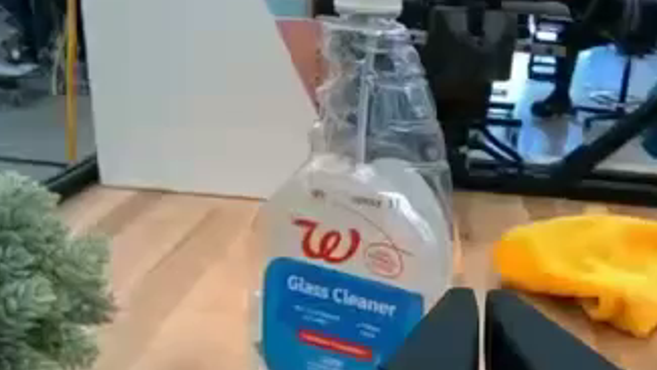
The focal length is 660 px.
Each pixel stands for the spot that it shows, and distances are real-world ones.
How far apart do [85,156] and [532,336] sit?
709mm

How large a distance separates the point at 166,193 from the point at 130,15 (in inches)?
6.82

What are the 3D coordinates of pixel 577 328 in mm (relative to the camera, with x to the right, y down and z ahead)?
(181, 104, 452)

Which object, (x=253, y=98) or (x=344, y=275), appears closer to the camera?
(x=344, y=275)

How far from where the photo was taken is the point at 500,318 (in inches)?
3.54

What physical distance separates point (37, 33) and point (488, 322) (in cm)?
449.7

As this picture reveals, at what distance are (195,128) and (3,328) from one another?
15.71 inches

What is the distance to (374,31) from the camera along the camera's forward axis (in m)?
0.30

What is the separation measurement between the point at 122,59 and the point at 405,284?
1.418ft

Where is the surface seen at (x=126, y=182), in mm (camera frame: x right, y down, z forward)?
(-201, -1, 701)

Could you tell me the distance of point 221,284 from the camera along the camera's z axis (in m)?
0.51

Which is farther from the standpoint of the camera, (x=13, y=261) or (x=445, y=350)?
(x=13, y=261)

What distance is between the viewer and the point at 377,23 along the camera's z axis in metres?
0.30

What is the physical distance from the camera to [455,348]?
0.08 meters

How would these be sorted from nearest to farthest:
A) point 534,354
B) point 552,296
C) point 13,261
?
point 534,354, point 13,261, point 552,296

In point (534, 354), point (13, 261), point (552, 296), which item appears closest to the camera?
point (534, 354)

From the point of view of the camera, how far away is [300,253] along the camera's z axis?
0.35 meters

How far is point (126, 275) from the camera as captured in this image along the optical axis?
52.0cm

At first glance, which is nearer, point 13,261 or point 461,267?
point 13,261

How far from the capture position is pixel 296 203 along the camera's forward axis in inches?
13.37

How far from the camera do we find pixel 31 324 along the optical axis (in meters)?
0.30

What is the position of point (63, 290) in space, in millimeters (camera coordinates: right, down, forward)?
(-117, 48, 312)

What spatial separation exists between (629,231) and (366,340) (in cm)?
27.6
